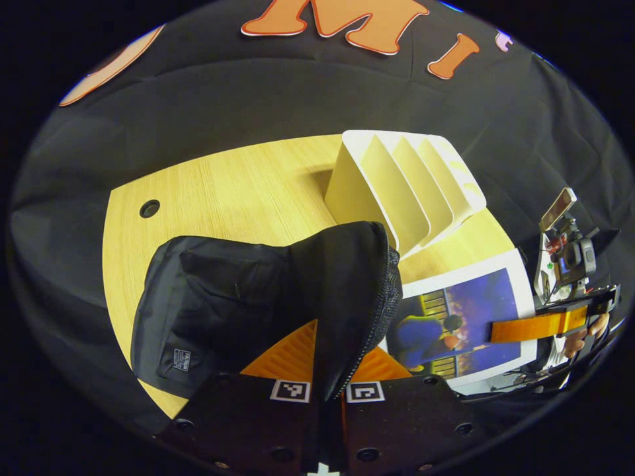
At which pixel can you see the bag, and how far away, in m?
[273,297], 0.281 m

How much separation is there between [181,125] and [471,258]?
840mm

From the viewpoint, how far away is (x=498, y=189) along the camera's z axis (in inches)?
32.14

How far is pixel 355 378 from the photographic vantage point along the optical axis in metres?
0.074

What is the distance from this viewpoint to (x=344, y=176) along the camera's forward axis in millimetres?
368

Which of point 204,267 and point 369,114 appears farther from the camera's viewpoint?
point 369,114

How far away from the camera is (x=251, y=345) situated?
24.9 cm

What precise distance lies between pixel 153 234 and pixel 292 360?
44.9 centimetres

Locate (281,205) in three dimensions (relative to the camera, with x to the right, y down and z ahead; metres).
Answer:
(-0.079, -0.082, 0.456)

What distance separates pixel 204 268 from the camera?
277 millimetres

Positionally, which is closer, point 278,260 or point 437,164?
point 278,260

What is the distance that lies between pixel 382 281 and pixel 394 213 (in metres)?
0.330

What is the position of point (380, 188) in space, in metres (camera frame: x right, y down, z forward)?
(0.129, -0.117, 0.409)

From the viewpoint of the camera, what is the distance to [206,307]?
265mm

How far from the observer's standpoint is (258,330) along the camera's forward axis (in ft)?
0.859

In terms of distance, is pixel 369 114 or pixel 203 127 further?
pixel 369 114

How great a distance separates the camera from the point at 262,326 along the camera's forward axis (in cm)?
26.6

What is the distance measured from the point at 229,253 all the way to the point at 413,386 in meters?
0.285
